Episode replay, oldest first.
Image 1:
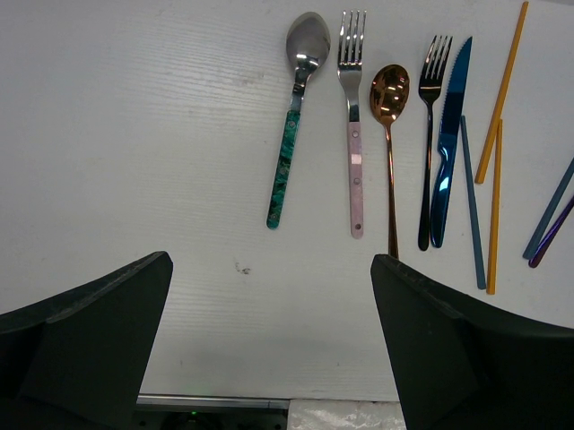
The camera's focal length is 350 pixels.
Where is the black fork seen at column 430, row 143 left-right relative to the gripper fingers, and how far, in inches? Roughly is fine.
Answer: right by 6 in
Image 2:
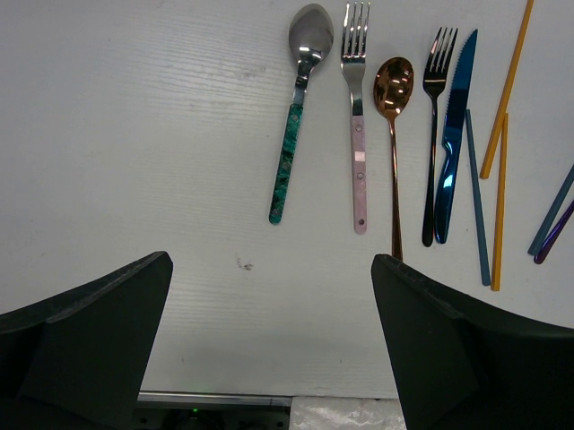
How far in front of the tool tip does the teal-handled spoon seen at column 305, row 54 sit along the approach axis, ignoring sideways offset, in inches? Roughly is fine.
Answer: roughly 9 in
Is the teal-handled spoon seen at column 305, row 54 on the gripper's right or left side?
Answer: right
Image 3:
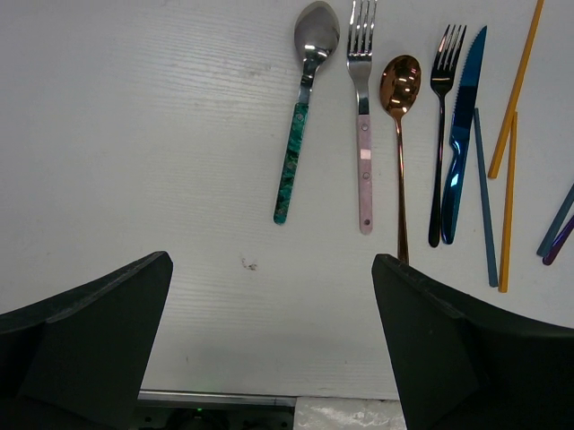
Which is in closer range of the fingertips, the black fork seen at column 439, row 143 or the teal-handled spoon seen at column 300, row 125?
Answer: the teal-handled spoon
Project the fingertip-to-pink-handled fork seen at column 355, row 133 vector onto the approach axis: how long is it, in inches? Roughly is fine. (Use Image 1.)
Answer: roughly 8 in
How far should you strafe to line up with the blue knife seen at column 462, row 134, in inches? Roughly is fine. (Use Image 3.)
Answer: right by 7 in
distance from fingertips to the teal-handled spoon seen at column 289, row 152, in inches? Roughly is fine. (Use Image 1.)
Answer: roughly 8 in
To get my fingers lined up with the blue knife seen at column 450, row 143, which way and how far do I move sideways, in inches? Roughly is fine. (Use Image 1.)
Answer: right by 7 in
